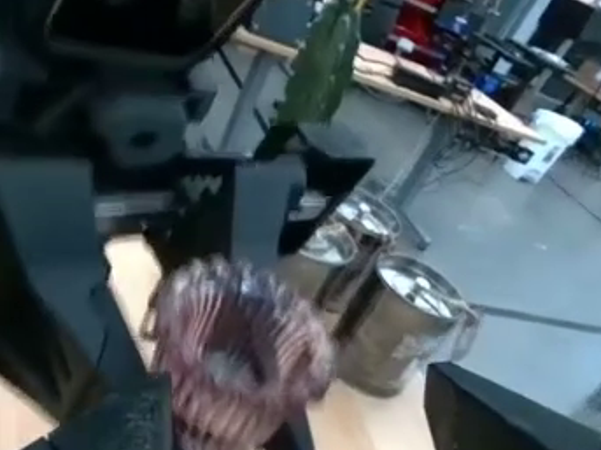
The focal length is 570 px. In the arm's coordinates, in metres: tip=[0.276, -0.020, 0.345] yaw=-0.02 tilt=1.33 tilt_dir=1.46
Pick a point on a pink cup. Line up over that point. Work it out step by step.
Pink cup: at (233, 366)
Going straight down, the gripper lands at: (290, 404)
Offset right in the picture: about -0.011 m
Offset up in the picture: about 0.008 m
Picture right, in the arm's axes = (cos(yaw), sin(yaw)) = (cos(-0.02), sin(-0.02)) = (1.000, -0.020)
Picture up, in the arm's axes = (-sin(yaw), cos(yaw)) = (0.020, 1.000)
Move = offset right * picture right + offset up * picture up = -0.011 * (1.000, -0.020) + 0.008 * (0.020, 1.000) = (-0.011, 0.008) m
New position = tip + move = (0.276, -0.020) + (-0.011, 0.008) = (0.265, -0.012) m
Length of the move = sqrt((-0.011)^2 + 0.008^2) = 0.014 m
Lined up before the move (within 0.02 m)? 0.014 < 0.02, so yes
